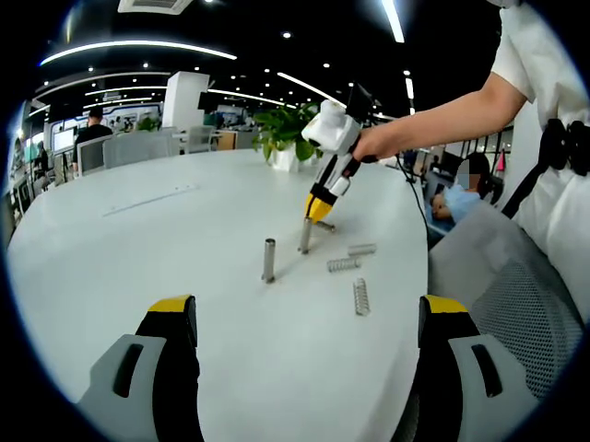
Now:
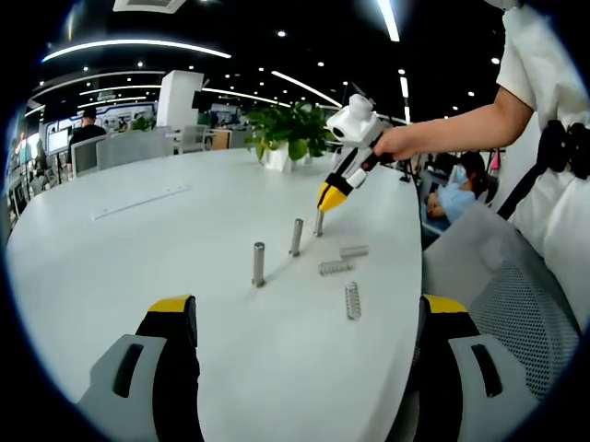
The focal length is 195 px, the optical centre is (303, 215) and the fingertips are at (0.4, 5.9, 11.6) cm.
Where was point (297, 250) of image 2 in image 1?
[306, 248]
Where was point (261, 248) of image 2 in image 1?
[272, 244]
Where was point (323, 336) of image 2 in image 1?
[331, 332]
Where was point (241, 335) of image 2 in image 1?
[250, 331]
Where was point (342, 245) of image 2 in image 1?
[350, 243]
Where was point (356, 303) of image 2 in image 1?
[364, 299]
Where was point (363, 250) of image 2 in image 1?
[370, 248]
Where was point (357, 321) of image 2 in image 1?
[366, 316]
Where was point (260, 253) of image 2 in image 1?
[271, 249]
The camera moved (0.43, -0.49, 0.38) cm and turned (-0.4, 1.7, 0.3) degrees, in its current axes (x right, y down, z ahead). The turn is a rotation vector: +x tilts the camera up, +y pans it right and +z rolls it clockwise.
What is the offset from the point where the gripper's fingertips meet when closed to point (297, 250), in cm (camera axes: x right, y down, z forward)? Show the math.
Match in image 1: (306, 248)
Lens distortion: small
Without the rotation = (306, 248) rotated by (0.4, -1.7, -0.3) degrees = (300, 247)
Disparity in x = 300 - 297 = 3 px, too small to triangulate
Depth by eye ≈ 28.6 cm
Right of the camera ≈ -0.9 cm
Down from the camera ≈ 5.3 cm
Offset = (right, down, depth) - fingertips = (-0.9, 5.3, 28.6) - (0.4, 5.9, 11.6) = (-1.3, -0.6, 17.0) cm
If I closed now, would that point be between the fingertips? no
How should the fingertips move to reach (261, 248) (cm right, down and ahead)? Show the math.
Match in image 1: (272, 244)
Lens distortion: small
Without the rotation = (272, 244) rotated by (0.4, -1.7, -0.3) degrees = (266, 243)
Disparity in x = 266 - 261 = 5 px, too small to triangulate
Depth by eye ≈ 19.9 cm
Right of the camera ≈ -4.4 cm
Down from the camera ≈ 3.5 cm
Offset = (right, down, depth) - fingertips = (-4.4, 3.5, 19.9) - (0.4, 5.9, 11.6) = (-4.8, -2.4, 8.3) cm
If I closed now, would that point be between the fingertips? no
